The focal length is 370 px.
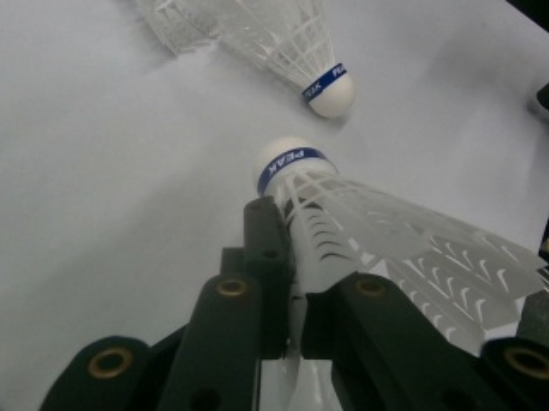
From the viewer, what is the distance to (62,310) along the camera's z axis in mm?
118

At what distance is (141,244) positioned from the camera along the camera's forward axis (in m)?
0.140

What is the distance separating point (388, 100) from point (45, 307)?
225 mm

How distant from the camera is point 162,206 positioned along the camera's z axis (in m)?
0.151

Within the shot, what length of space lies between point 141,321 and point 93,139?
0.080 m

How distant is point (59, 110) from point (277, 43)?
0.108 meters

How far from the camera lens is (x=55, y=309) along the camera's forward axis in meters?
0.118

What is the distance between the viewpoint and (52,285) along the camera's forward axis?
0.121 meters

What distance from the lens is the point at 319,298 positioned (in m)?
0.075

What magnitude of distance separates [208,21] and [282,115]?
70 millimetres

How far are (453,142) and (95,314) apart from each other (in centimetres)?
23.4

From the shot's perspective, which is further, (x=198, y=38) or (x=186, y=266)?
(x=198, y=38)

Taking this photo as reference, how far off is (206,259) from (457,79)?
251mm

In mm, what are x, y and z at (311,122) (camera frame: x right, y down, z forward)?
(20, -47, 211)

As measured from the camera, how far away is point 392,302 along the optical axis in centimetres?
7.0

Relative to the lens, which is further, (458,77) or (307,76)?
(458,77)

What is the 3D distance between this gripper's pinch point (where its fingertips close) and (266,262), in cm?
3.5

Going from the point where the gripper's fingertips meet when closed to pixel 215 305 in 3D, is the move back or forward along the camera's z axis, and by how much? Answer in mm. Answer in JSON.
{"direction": "back", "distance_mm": 48}

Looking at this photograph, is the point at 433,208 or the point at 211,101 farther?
the point at 433,208

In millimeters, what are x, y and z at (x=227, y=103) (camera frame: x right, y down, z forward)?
(-25, -53, 194)

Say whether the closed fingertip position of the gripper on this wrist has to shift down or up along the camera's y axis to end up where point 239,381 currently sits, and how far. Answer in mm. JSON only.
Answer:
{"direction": "down", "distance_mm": 16}

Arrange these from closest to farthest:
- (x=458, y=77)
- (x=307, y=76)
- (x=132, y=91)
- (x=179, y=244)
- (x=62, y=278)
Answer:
(x=62, y=278), (x=179, y=244), (x=132, y=91), (x=307, y=76), (x=458, y=77)

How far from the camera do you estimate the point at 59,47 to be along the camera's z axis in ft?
0.556

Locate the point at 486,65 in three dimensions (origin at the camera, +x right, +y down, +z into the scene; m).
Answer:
(0.175, -0.116, 0.322)

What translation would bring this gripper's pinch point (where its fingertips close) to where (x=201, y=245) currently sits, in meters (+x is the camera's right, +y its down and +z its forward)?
(-0.030, 0.009, 0.036)

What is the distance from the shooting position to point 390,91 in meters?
0.255

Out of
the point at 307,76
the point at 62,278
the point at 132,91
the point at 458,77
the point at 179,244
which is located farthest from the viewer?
the point at 458,77
